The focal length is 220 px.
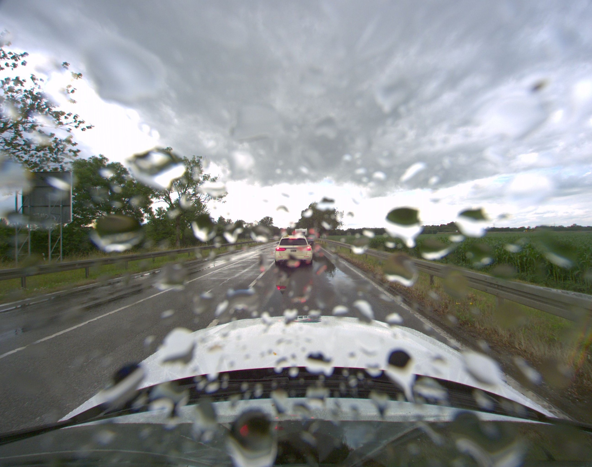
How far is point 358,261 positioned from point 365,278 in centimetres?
373

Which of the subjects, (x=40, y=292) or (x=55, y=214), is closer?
(x=40, y=292)

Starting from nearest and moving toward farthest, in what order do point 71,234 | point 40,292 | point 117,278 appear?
point 40,292 → point 117,278 → point 71,234

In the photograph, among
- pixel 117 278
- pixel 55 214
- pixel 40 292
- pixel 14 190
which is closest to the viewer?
pixel 40 292

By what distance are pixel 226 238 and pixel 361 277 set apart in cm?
5559

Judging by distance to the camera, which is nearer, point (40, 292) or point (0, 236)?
point (40, 292)

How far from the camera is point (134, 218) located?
2714 cm

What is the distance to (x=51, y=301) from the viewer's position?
7504 mm

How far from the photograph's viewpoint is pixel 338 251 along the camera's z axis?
1708 centimetres

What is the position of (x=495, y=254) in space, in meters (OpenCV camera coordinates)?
(10.76, 1.20, 12.24)

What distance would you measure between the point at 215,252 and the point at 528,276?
852 inches

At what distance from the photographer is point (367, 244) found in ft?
122

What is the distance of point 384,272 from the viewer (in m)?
7.85

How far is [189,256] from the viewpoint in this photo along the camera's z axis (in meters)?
16.1

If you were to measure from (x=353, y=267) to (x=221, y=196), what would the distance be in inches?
769

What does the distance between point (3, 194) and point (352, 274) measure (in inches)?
694

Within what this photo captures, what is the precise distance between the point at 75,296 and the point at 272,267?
7390 mm

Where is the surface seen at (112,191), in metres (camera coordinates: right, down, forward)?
(-22.78, -4.83, 26.85)

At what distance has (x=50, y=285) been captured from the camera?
720cm

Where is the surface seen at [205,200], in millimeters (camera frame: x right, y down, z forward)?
(-11075, -3714, 25865)

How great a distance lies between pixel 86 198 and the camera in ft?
80.6

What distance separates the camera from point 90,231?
26401 mm
